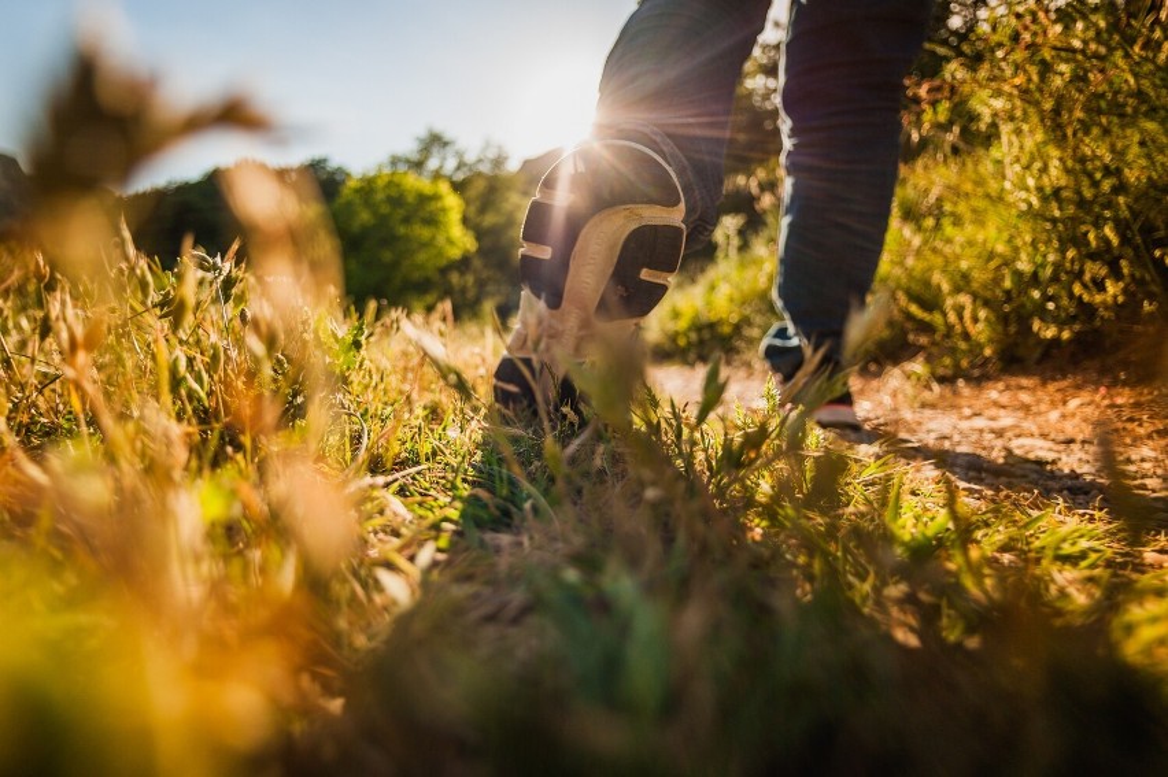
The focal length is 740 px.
the hiking shoe at (588, 261) depth estimate (mm): 605
est. distance the hiking shoe at (588, 261) to the point at (649, 89) (mm): 164
Euclidean the point at (183, 622)–the point at (668, 213) (mm): 443
